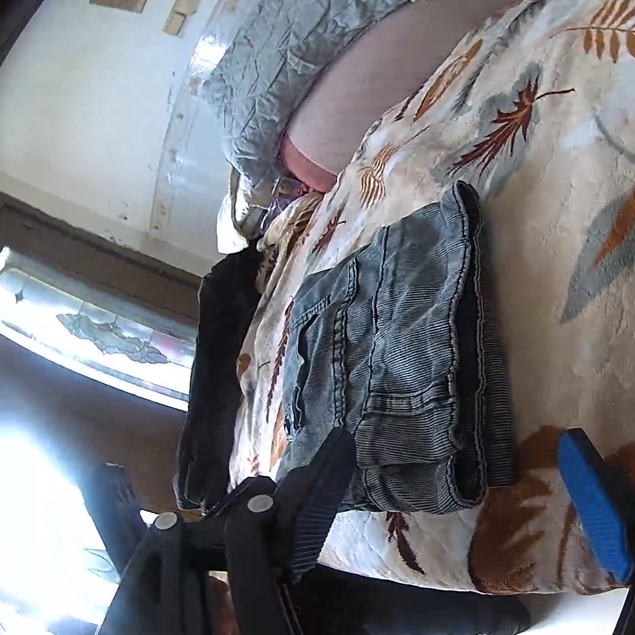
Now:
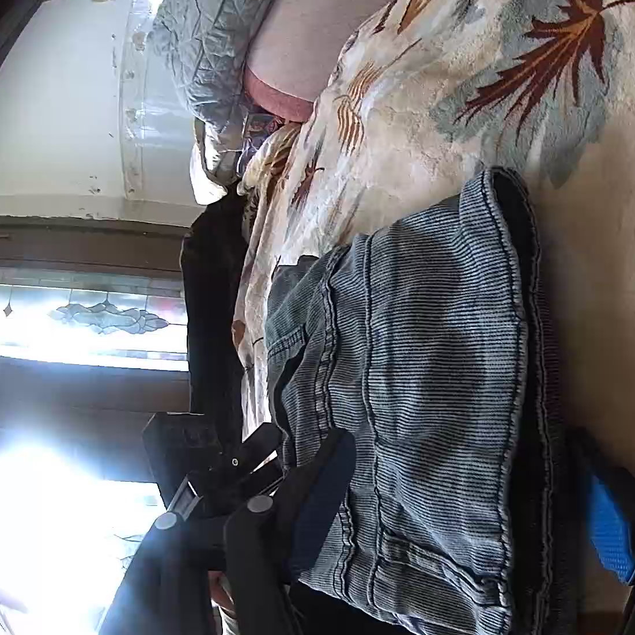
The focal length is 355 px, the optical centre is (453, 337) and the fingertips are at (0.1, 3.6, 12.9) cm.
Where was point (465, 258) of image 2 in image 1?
[441, 224]
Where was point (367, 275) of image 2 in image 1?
[384, 246]
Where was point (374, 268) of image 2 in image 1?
[389, 239]
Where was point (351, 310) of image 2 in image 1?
[370, 268]
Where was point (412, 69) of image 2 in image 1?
[422, 144]
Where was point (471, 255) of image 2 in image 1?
[444, 222]
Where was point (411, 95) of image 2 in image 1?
[420, 160]
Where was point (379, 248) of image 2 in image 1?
[394, 228]
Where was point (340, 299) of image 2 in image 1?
[363, 265]
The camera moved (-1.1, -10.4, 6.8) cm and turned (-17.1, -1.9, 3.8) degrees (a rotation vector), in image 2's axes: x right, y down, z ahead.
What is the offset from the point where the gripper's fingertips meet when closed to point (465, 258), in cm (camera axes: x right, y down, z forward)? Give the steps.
In image 1: (441, 224)
Lens distortion: small
Corrected for the turn = (441, 224) rotated by (17.1, 1.9, -3.8) degrees = (439, 92)
Parallax in y = 92 − 258 = -166 px
Pixels from centre = 92 − 337 = -245 px
Depth = (focal length × move down − pixels from centre × move ahead) / parallax = (355 × (-10.4) − (-245) × 6.8) / (-166) = (-3692 − (-1666)) / (-166) = -2026 / (-166) = 12.2 cm
Right of the camera = (x − centre x) × depth / focal length = (465 − 453) × 12.2 / 355 = 0.4 cm
Down from the camera = (y − centre y) × depth / focal length = (258 − 337) × 12.2 / 355 = -2.7 cm
Offset = (right, down, depth) − fingertips = (0.4, -2.7, 12.2) − (0.1, 3.6, 12.9) = (0.3, -6.3, -0.7) cm
If I closed now, would that point be between the fingertips? no
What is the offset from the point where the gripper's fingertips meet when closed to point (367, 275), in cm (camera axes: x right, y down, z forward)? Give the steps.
In image 1: (384, 246)
Lens distortion: small
Corrected for the turn = (384, 246) rotated by (17.1, 1.9, -3.8) degrees = (377, 126)
Parallax in y = 126 − 275 = -149 px
Pixels from centre = 126 − 337 = -211 px
Depth = (focal length × move down − pixels from centre × move ahead) / parallax = (355 × (-10.4) − (-211) × 6.8) / (-149) = (-3692 − (-1434.8)) / (-149) = -2257.2 / (-149) = 15.1 cm
Right of the camera = (x − centre x) × depth / focal length = (367 − 453) × 15.1 / 355 = -3.7 cm
Down from the camera = (y − centre y) × depth / focal length = (275 − 337) × 15.1 / 355 = -2.6 cm
Offset = (right, down, depth) − fingertips = (-3.7, -2.6, 15.1) − (0.1, 3.6, 12.9) = (-3.8, -6.2, 2.2) cm
If I closed now, would that point be between the fingertips? no
